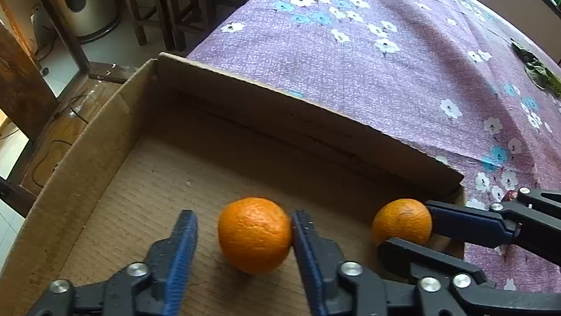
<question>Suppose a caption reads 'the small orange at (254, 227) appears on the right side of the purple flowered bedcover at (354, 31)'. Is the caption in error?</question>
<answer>Yes.</answer>
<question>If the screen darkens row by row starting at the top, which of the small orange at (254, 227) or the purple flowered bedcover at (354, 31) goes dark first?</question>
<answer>The purple flowered bedcover.</answer>
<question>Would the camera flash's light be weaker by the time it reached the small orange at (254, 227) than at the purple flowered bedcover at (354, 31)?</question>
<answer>No.</answer>
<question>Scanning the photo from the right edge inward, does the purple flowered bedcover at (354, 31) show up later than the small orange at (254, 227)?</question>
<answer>No.</answer>
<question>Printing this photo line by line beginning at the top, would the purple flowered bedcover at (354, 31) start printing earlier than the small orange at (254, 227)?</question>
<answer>Yes.</answer>
